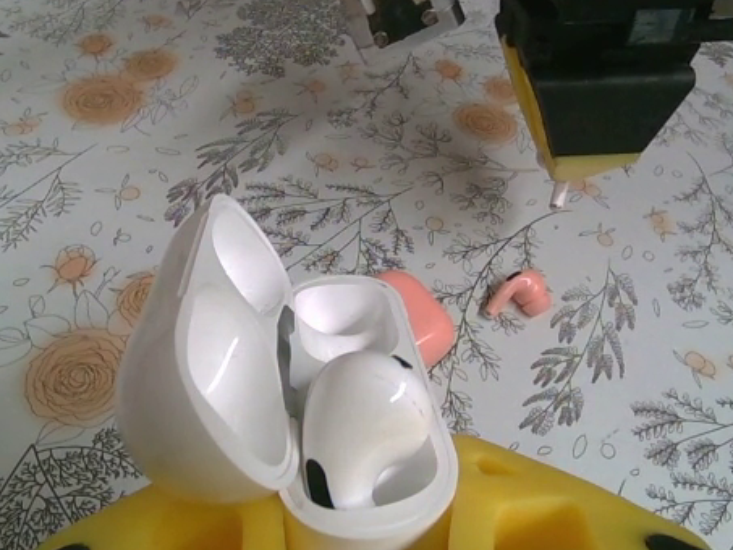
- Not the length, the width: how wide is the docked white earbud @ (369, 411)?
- 0.5 inches.
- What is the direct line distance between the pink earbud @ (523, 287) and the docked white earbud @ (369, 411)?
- 8.7 inches.
